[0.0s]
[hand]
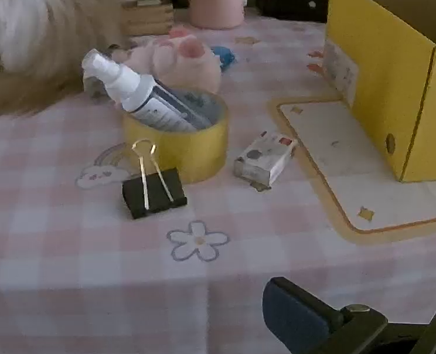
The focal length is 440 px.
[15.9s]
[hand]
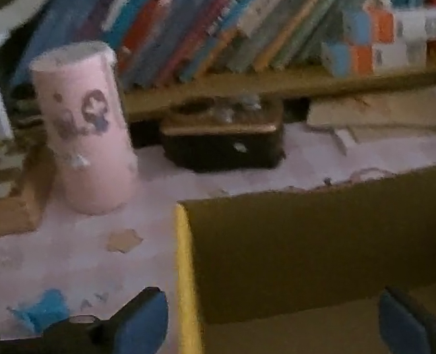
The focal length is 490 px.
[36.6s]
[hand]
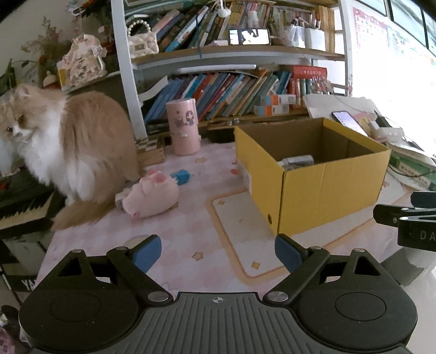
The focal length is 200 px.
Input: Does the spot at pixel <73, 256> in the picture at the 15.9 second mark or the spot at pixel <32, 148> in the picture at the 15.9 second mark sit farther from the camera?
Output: The spot at pixel <32, 148> in the picture at the 15.9 second mark.
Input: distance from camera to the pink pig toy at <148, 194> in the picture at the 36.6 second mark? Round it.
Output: ~33 cm.
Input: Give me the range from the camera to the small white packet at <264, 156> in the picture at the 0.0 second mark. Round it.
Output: ~34 cm.
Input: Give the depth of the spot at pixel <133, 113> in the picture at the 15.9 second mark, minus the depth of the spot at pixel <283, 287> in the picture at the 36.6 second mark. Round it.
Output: 56 cm.
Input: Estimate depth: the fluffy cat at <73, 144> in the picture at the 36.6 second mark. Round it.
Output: ~33 cm.
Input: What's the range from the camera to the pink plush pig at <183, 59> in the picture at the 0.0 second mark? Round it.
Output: ~37 cm.
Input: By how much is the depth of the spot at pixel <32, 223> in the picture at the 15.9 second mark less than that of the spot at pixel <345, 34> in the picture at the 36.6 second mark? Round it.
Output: 10 cm.
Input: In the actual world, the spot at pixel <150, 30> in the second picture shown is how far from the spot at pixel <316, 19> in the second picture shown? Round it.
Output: ~23 cm.
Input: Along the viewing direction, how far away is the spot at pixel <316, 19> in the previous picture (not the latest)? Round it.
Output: ~64 cm.
